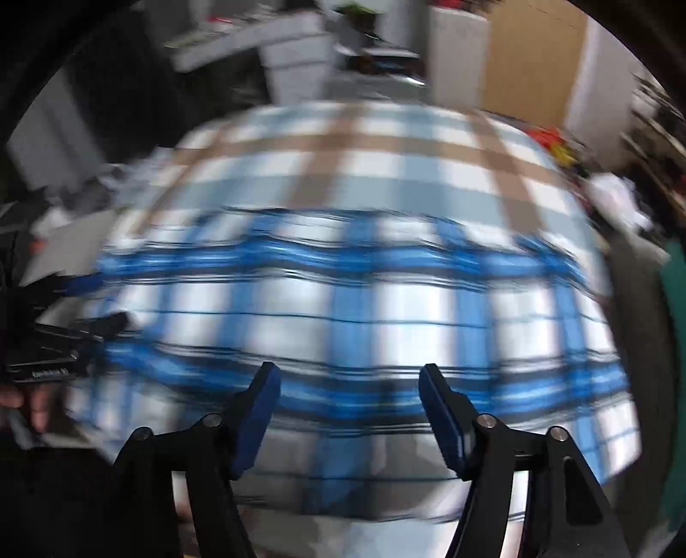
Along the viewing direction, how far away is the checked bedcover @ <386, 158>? Roughly 0.327m.
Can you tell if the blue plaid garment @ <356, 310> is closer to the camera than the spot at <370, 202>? yes
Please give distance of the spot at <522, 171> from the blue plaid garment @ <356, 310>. Roughly 0.354m.
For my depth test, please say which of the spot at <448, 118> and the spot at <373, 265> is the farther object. The spot at <448, 118> is the farther one.
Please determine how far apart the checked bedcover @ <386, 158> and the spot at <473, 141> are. Around 0.184m.
